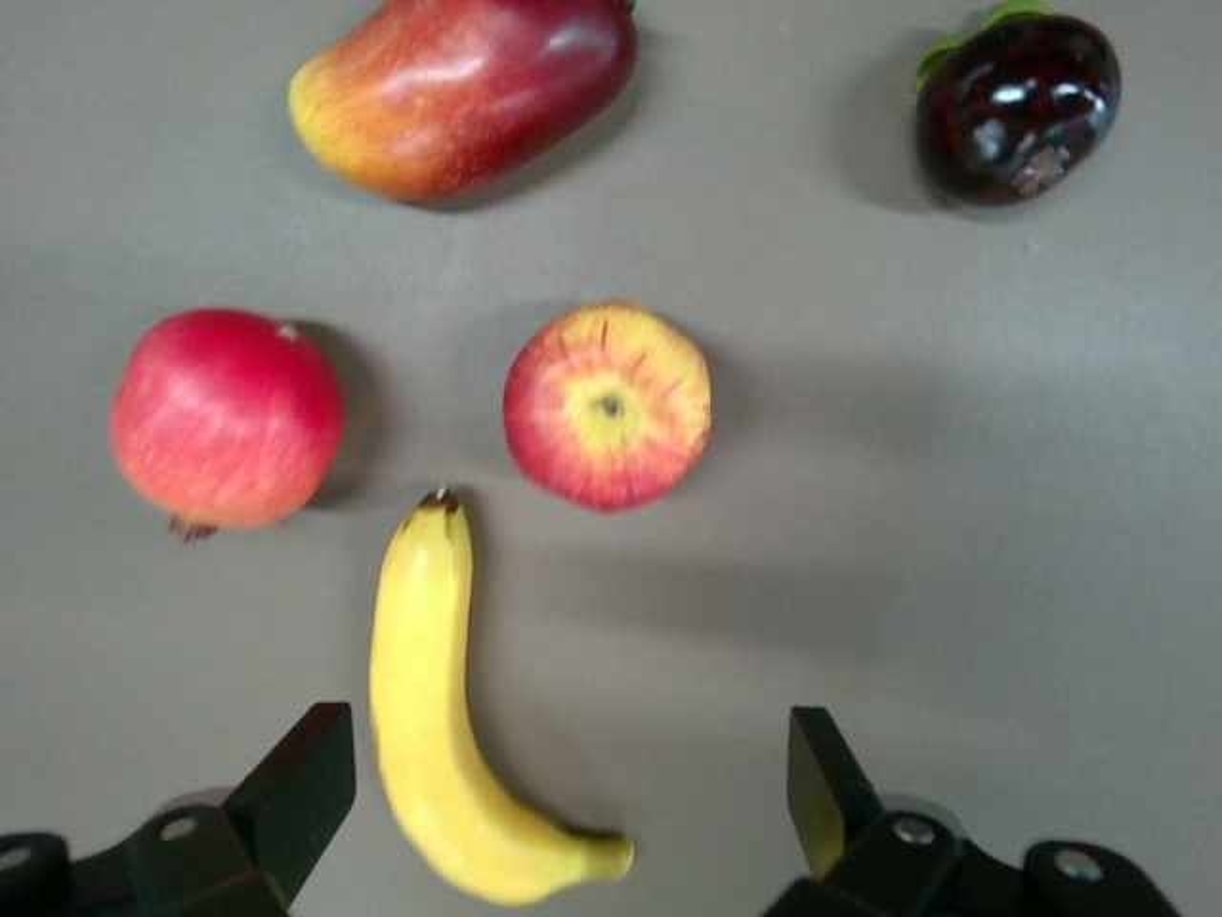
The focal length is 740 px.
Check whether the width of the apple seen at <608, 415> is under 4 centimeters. No.
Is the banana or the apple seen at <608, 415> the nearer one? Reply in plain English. Looking at the banana and the apple seen at <608, 415>, the camera sits closer to the apple.
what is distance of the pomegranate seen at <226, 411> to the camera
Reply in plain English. The estimated depth of the pomegranate seen at <226, 411> from the camera is 24.1 centimeters.
